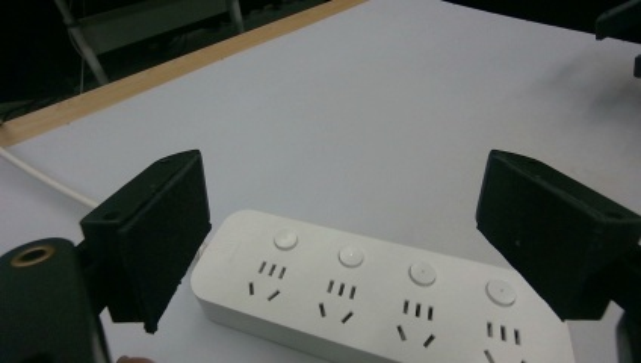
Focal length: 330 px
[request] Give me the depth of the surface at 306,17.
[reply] around 60.4 centimetres
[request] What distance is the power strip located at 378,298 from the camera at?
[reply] around 18.1 centimetres
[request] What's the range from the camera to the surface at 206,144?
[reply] around 33.1 centimetres
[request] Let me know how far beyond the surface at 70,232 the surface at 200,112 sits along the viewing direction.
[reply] around 11.6 centimetres
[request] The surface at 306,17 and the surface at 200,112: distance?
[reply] around 34.1 centimetres
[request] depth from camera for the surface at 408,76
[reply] around 41.6 centimetres
